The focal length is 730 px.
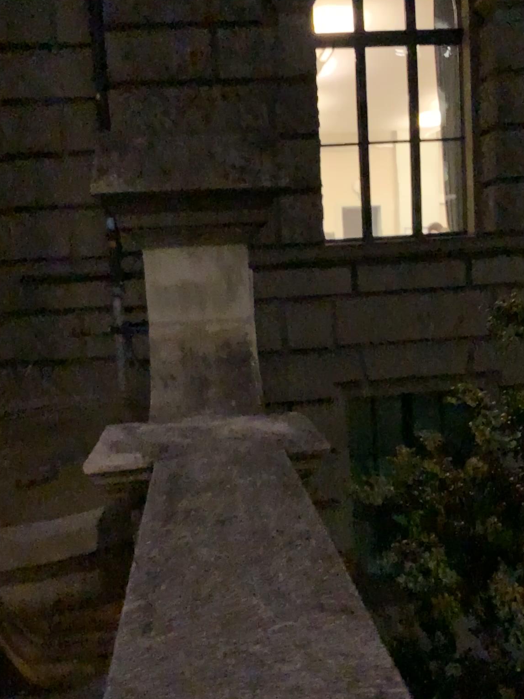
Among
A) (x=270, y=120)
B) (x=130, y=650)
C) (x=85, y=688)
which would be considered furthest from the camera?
(x=270, y=120)

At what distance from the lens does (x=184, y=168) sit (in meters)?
2.77

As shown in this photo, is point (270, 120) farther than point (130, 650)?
Yes

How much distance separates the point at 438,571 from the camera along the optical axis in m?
1.96

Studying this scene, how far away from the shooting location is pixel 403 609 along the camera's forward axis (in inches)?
101

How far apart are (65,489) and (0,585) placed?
1.13ft

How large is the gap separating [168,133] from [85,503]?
152 centimetres

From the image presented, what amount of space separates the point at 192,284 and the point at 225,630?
6.56ft

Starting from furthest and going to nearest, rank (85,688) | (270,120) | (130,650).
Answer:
(270,120) → (85,688) → (130,650)

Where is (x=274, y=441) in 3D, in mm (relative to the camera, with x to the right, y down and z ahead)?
(32, 242, 1910)

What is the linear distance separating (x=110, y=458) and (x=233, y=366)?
0.83 metres

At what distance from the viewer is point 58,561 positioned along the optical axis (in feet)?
7.37

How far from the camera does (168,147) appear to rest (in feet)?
9.41

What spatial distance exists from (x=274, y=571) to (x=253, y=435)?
2.89 ft

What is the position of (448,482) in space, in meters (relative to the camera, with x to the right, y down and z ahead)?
(0.53, 0.38, 2.08)

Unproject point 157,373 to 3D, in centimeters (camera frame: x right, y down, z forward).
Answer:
(-39, 9, 271)

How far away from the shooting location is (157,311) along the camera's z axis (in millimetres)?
2818

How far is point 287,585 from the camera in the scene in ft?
3.47

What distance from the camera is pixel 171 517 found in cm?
142

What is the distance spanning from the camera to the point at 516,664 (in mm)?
1938

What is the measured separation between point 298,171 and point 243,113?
47 centimetres
